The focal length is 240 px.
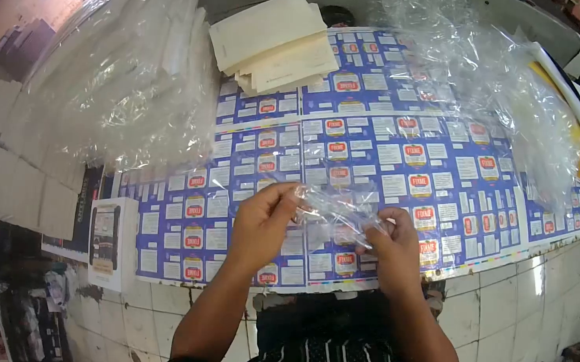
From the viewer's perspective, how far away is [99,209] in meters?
0.429

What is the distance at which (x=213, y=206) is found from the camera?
1.412ft

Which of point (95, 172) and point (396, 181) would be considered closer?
point (396, 181)

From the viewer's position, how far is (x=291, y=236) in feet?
1.285

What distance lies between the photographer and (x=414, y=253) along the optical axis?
27.4cm

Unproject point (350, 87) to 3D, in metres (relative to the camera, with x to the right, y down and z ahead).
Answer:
(0.124, -0.196, 0.466)

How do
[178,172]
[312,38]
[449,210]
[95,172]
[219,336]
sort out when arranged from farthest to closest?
[95,172], [178,172], [312,38], [449,210], [219,336]

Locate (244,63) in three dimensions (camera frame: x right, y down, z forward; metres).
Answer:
(-0.090, -0.235, 0.435)

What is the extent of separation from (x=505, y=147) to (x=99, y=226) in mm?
920

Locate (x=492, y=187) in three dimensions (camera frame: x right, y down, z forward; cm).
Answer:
(40.4, 0.5, 35.8)

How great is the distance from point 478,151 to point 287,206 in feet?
1.352

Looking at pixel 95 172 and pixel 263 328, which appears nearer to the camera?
pixel 263 328

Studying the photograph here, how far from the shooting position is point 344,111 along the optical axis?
44.9cm

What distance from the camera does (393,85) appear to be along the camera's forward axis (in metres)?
0.451

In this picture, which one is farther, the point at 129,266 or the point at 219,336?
the point at 129,266

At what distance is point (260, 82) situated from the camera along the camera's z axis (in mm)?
418

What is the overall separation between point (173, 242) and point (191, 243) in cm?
4.2

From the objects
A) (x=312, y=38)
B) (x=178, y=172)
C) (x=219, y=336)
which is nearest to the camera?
(x=219, y=336)

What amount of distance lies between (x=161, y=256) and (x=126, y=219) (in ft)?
0.362

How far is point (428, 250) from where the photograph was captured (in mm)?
350

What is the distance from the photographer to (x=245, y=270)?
0.889 ft

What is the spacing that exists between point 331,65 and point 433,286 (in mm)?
528

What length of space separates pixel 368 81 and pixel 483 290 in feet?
3.854
